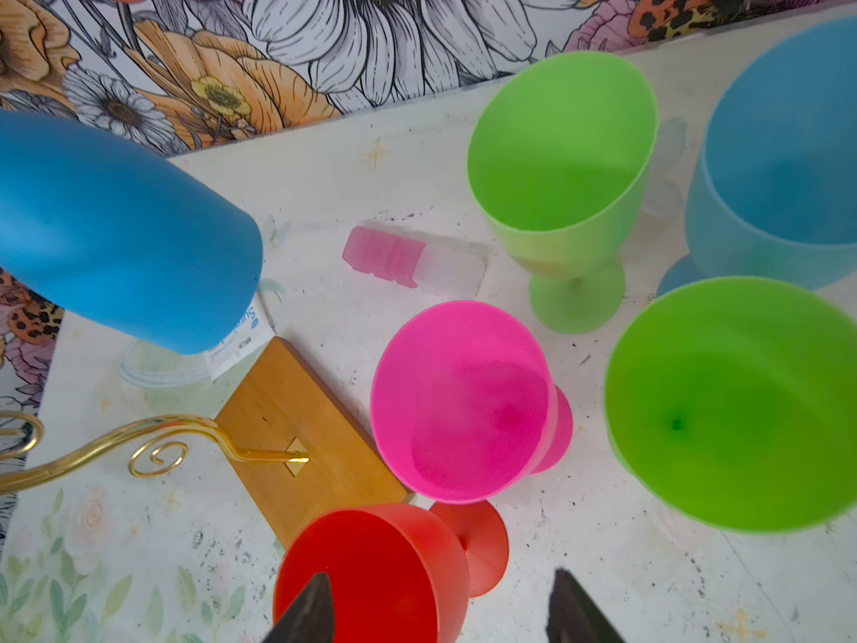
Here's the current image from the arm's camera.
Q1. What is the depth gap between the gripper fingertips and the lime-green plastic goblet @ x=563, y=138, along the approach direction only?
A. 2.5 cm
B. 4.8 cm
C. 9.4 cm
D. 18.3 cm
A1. D

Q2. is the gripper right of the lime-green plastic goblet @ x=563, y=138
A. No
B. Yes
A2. A

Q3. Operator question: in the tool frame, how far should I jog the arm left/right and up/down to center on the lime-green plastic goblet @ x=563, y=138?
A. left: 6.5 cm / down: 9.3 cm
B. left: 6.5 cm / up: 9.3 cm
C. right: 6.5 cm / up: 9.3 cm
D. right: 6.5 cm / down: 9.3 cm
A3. C

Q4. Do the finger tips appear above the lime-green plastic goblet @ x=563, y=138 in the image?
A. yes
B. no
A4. B

